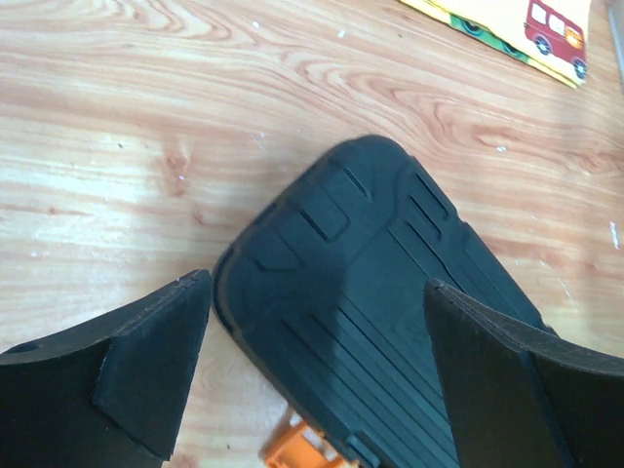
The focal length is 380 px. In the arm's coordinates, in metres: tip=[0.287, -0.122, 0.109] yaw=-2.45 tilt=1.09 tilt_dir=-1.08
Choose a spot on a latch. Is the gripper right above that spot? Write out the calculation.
Latch: at (302, 450)
Spot straight below the gripper: (292, 287)
Error right in the picture ≈ 0.028 m
Error up in the picture ≈ -0.097 m
Picture right, in the arm's axes = (cos(yaw), sin(yaw)) = (cos(-2.45), sin(-2.45)) = (-0.770, -0.638)
Picture up, in the arm's axes = (-sin(yaw), cos(yaw)) = (0.638, -0.770)
Move = error right × picture right + error up × picture up = 0.028 × (-0.770, -0.638) + (-0.097) × (0.638, -0.770) = (-0.083, 0.057) m
Target = tip + move = (0.287, -0.122) + (-0.083, 0.057) = (0.204, -0.065) m
Distance to move = √((-0.083)² + 0.057²) = 0.101 m
Lined up (within 0.02 m)? 0.101 ≥ 0.02, so no
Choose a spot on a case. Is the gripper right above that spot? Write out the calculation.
Case: at (380, 292)
Spot straight below the gripper: (292, 287)
Error right in the picture ≈ 0.047 m
Error up in the picture ≈ -0.001 m
Picture right, in the arm's axes = (cos(yaw), sin(yaw)) = (cos(-2.45), sin(-2.45)) = (-0.770, -0.638)
Picture up, in the arm's axes = (-sin(yaw), cos(yaw)) = (0.638, -0.770)
Move = error right × picture right + error up × picture up = 0.047 × (-0.770, -0.638) + (-0.001) × (0.638, -0.770) = (-0.037, -0.029) m
Target = tip + move = (0.287, -0.122) + (-0.037, -0.029) = (0.250, -0.151) m
Distance to move = √((-0.037)² + (-0.029)²) = 0.047 m
Lined up (within 0.02 m)? 0.047 ≥ 0.02, so no
